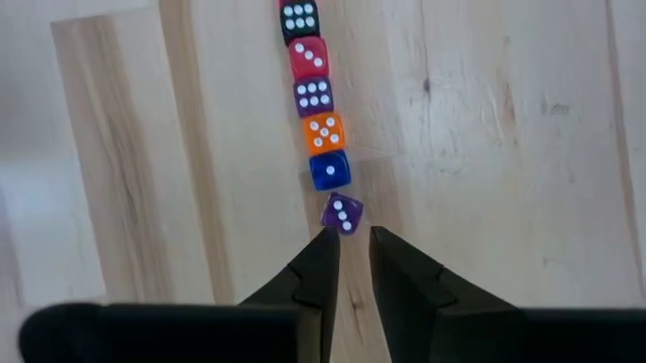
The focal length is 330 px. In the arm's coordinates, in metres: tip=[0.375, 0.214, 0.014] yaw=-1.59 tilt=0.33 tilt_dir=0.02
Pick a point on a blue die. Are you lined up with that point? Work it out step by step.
Blue die: pixel (328, 164)
Where the gripper would land: (353, 230)
Gap right in the image ≈ -0.009 m
Gap up in the image ≈ 0.025 m
Image right, in the arm's axes = (cos(yaw), sin(yaw)) = (cos(-1.59), sin(-1.59)) = (-0.019, -1.000)
Image up, in the arm's axes = (-sin(yaw), cos(yaw)) = (1.000, -0.019)
Move = gap right × image right + gap up × image up = -0.009 × (-0.019, -1.000) + 0.025 × (1.000, -0.019) = (0.025, 0.009) m
Goal = tip + move = (0.375, 0.214) + (0.025, 0.009) = (0.400, 0.223) m
Distance to move = √(0.025² + 0.009²) = 0.027 m
Lined up (within 0.02 m)? 0.027 ≥ 0.02, so no
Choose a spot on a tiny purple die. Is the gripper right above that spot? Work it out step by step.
Tiny purple die: pixel (344, 208)
Where the gripper would land: (353, 230)
Gap right in the image ≈ -0.003 m
Gap up in the image ≈ 0.009 m
Image right, in the arm's axes = (cos(yaw), sin(yaw)) = (cos(-1.59), sin(-1.59)) = (-0.019, -1.000)
Image up, in the arm's axes = (-sin(yaw), cos(yaw)) = (1.000, -0.019)
Move = gap right × image right + gap up × image up = -0.003 × (-0.019, -1.000) + 0.009 × (1.000, -0.019) = (0.009, 0.003) m
Goal = tip + move = (0.375, 0.214) + (0.009, 0.003) = (0.384, 0.217) m
Distance to move = √(0.009² + 0.003²) = 0.009 m
Lined up (within 0.02 m)? 0.009 < 0.02, so yes
